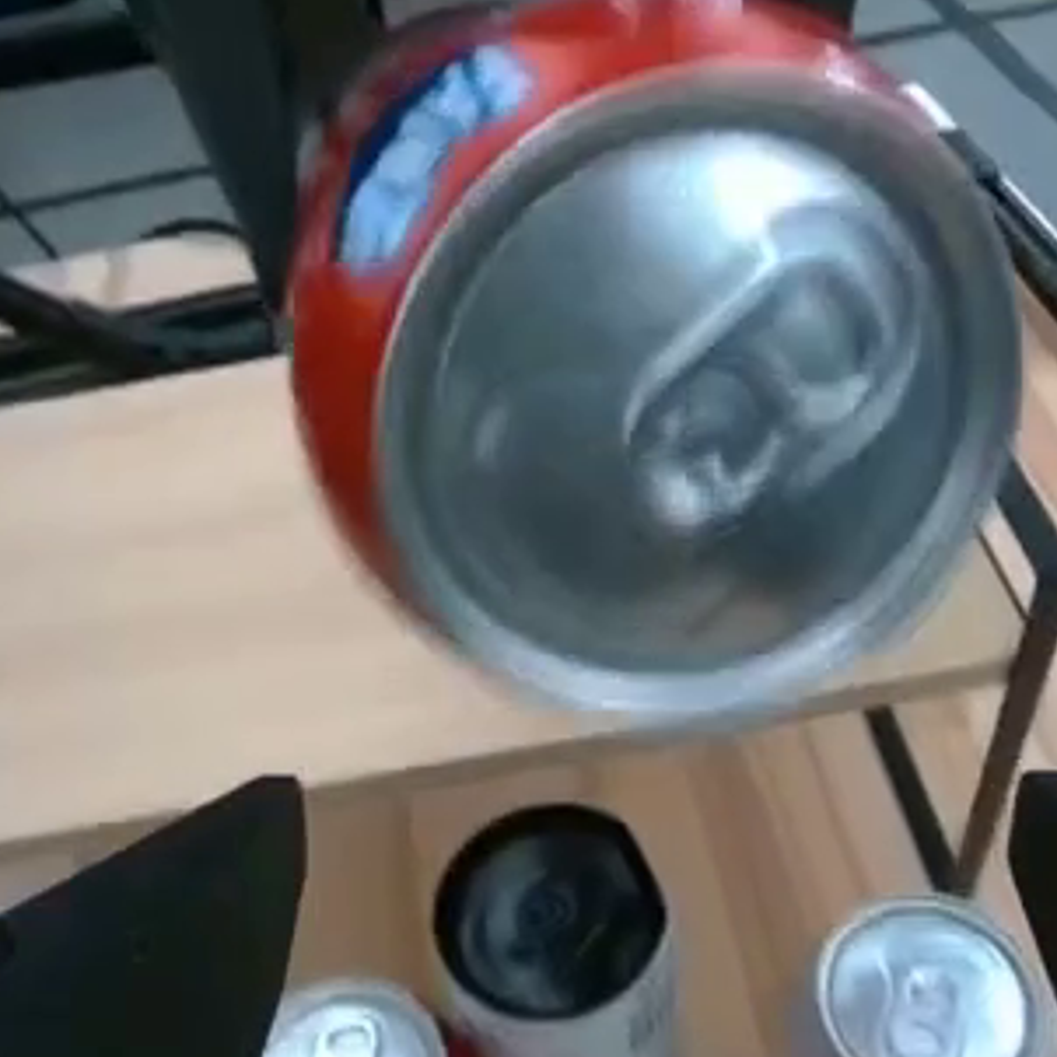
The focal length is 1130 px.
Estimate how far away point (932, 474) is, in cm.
10.5
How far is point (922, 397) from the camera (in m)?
0.103
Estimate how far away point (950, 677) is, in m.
0.311
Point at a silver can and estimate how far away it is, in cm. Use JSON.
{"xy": [554, 939], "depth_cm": 26.0}
